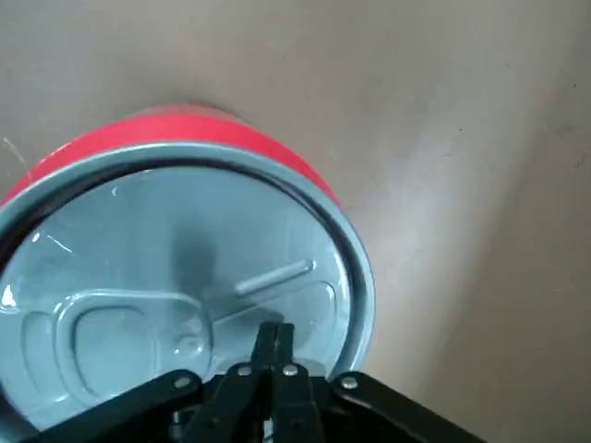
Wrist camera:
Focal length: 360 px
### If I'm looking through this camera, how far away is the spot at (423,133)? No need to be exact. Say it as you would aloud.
three hundred seventy-nine millimetres

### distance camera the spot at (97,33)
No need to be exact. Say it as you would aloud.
two hundred seventy-seven millimetres

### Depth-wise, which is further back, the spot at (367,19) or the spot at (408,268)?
the spot at (408,268)

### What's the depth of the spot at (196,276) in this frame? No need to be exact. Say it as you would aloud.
one hundred forty-five millimetres

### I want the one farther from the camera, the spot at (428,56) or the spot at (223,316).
the spot at (428,56)

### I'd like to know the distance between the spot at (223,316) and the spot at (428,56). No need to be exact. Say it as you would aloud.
three hundred thirty-three millimetres

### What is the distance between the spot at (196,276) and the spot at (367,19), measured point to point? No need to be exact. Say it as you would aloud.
two hundred ninety-eight millimetres

